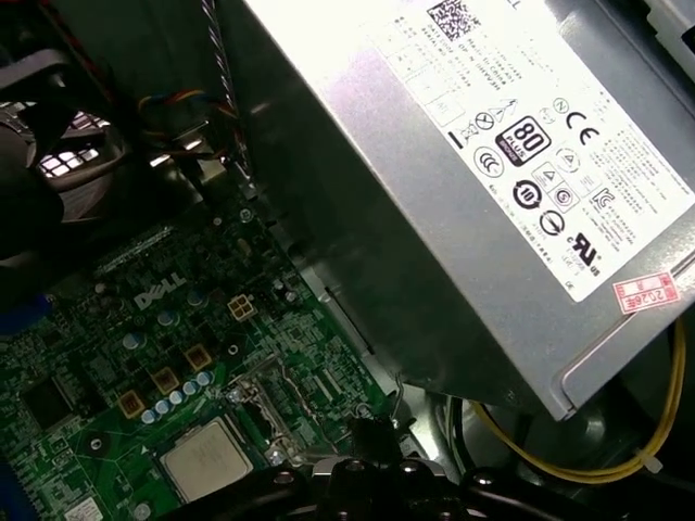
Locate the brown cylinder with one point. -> This image doesn't seem to have a brown cylinder in it.
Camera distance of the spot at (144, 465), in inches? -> I'd say 8.0 inches.
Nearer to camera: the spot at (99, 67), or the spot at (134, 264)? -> It's the spot at (99, 67).
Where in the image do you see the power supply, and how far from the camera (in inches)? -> (468, 185), 3.7 inches
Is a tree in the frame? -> no
